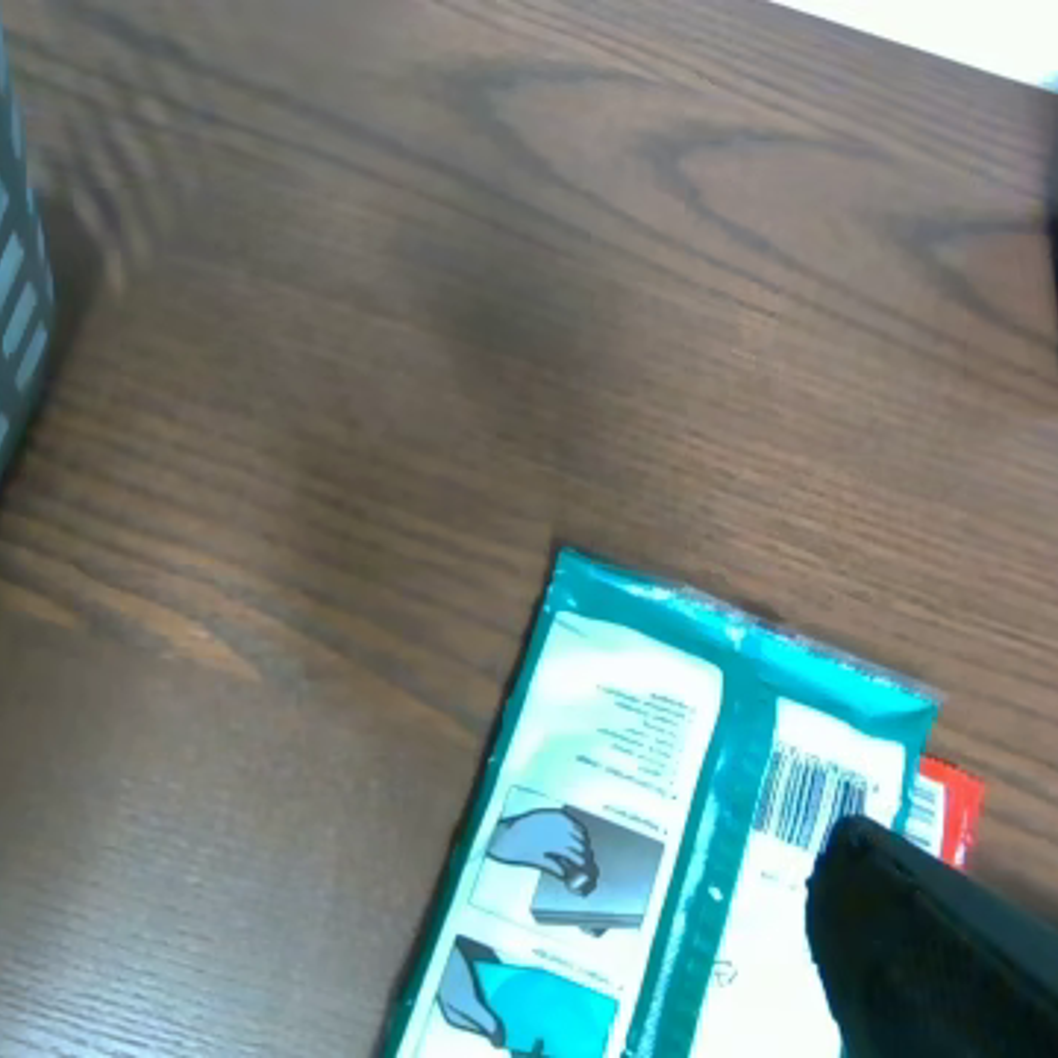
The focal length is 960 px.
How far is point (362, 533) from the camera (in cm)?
33.0
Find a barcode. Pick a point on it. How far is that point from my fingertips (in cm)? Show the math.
Where the fingertips would meet: at (400, 868), depth ≈ 9.5 cm
Barcode: at (809, 789), depth ≈ 30.6 cm
Forward = object depth − fingertip depth = 30.6 − 9.5 = 21.1 cm
Right of the fingertips ≈ 13.0 cm
Down from the fingertips ≈ 4.9 cm
Straight-line distance = √(forward² + right² + down²) = √(21.1² + 13.0² + 4.9²) = 25.3 cm
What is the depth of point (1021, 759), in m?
0.335
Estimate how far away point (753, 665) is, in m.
0.318
